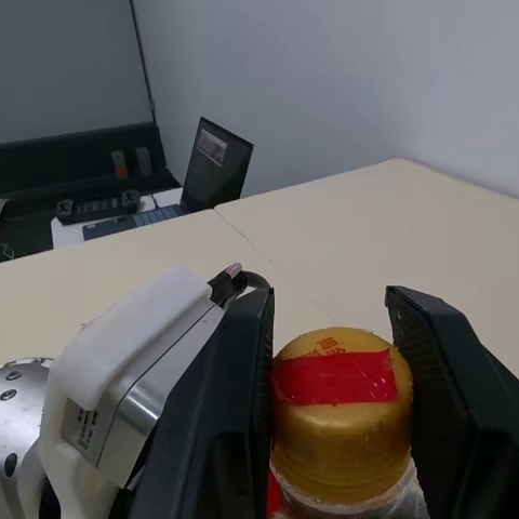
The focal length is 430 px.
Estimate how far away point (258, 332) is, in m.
0.069
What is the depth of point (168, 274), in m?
0.115
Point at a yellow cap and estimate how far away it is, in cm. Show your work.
Location: (343, 453)
Edges: (275, 412), (411, 418)
Span in the image = √((411 − 275)² + (418 − 412)²) = 136 px
True span ≈ 2.4 cm
Distance = focal length × true span / span in the image = 430 × 2.4 / 136 = 7.6 cm
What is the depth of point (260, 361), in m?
0.064
